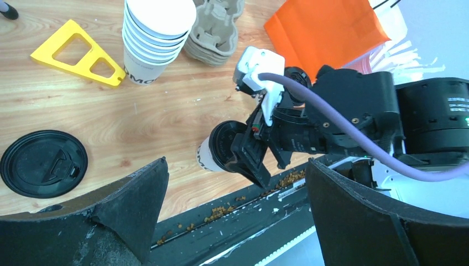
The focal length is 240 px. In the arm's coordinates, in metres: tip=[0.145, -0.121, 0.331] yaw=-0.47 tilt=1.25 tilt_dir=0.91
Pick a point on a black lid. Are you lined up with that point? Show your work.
Black lid: pixel (230, 127)
Going straight down, the gripper lands at: (146, 193)
Error right in the image ≈ 0.103 m
Error up in the image ≈ 0.105 m
Image right, in the arm's axes = (cos(yaw), sin(yaw)) = (cos(-0.47), sin(-0.47)) = (0.892, -0.453)
Image up, in the arm's axes = (-sin(yaw), cos(yaw)) = (0.453, 0.892)
Move = error right · image right + error up · image up = 0.103 · (0.892, -0.453) + 0.105 · (0.453, 0.892) = (0.139, 0.047) m
New position = tip + move = (0.145, -0.121) + (0.139, 0.047) = (0.284, -0.074) m
Distance to move = √(0.139² + 0.047²) = 0.147 m
Lined up (within 0.02 m)? 0.147 ≥ 0.02, so no
